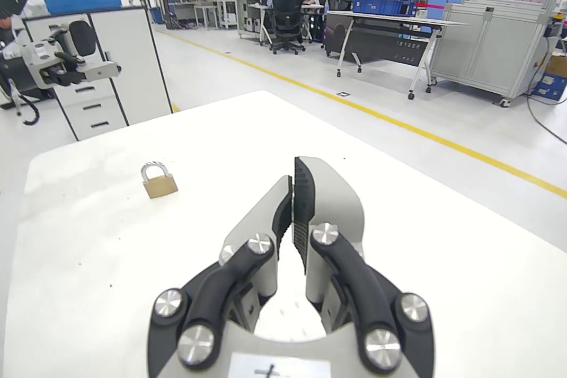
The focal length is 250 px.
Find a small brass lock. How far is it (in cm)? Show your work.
Location: (159, 181)
Edges: (143, 184), (170, 173)
Apparent size = √((170 − 143)² + (184 − 173)²) = 29 px
Physical size ≈ 4.6 cm
Depth = focal length × physical size / apparent size = 250 × 4.6 / 29 = 39.7 cm
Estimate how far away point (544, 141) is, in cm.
178.0
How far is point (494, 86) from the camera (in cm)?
234.7
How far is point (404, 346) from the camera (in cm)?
6.4
